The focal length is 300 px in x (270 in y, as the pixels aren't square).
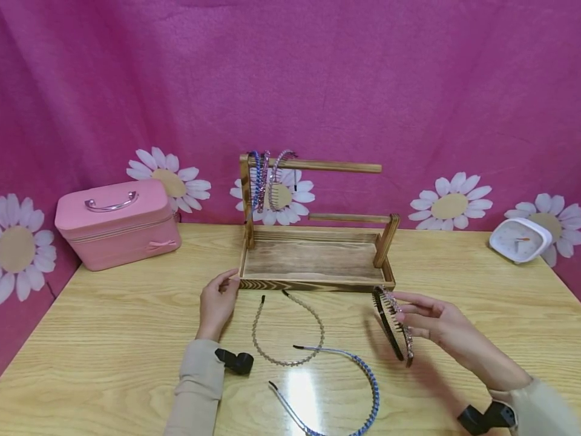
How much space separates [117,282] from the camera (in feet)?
1.908

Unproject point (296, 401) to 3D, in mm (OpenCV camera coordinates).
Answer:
(8, 292, 436)

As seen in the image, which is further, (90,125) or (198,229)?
(198,229)

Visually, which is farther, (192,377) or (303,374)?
(303,374)

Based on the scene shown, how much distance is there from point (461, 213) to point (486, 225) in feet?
0.257

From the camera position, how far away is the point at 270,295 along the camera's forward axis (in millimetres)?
578

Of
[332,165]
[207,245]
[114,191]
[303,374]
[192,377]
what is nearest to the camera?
[192,377]

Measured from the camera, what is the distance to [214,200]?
0.668 metres

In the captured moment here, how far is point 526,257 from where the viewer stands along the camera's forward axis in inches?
25.33

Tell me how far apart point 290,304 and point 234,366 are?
0.161 m

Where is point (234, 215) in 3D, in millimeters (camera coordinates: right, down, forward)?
(-132, -7, 713)

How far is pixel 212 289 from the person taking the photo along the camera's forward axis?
0.519 metres

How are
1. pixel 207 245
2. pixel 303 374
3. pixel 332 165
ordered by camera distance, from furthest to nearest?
1. pixel 207 245
2. pixel 332 165
3. pixel 303 374

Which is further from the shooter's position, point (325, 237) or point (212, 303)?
point (325, 237)

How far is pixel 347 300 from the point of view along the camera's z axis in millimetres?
573

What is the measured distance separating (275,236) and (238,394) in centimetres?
34.1

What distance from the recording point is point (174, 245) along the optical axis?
635mm

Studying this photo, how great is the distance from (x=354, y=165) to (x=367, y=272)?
0.252m

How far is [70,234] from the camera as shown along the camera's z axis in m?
0.526

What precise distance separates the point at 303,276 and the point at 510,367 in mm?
354

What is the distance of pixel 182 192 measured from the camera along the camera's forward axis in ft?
2.133

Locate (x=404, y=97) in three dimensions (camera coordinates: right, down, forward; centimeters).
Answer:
(19.5, -23.0, 52.6)

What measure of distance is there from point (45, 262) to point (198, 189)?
302 mm
